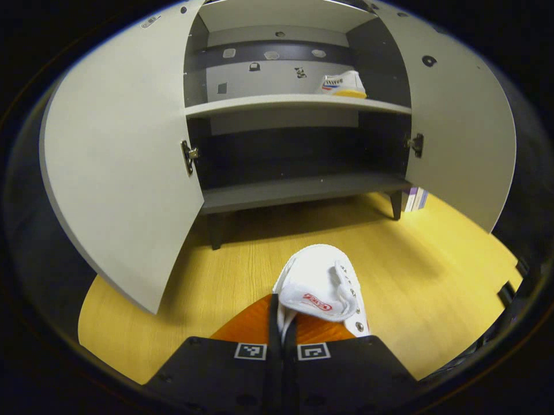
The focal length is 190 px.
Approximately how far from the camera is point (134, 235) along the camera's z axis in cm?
12.5

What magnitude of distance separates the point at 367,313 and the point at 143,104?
1.379ft

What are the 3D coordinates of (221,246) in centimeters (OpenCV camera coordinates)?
(-12.4, 9.8, 38.7)

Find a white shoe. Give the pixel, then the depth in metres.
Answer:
(322, 282), 0.144 metres

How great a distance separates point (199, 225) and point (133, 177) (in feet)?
1.172

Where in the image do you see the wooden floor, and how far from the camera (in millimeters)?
(431, 271), 244 millimeters

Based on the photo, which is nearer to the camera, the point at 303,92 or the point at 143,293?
the point at 143,293

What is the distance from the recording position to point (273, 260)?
1.105 feet

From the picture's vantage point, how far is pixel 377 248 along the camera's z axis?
32.4 cm

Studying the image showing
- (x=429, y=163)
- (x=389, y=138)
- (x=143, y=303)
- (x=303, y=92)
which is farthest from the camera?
(x=303, y=92)

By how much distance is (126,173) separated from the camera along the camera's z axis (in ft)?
0.392

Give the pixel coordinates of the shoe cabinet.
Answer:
(292, 104)

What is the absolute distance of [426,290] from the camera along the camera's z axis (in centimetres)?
20.8

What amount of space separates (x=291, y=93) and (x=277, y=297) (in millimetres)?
602

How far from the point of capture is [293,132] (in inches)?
20.03

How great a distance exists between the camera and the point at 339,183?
343mm

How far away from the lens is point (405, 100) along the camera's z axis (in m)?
0.281

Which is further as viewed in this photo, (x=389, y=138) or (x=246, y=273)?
(x=389, y=138)

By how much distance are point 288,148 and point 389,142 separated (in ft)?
0.969

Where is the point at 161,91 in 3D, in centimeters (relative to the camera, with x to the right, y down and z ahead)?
(-15.2, -17.1, 15.8)
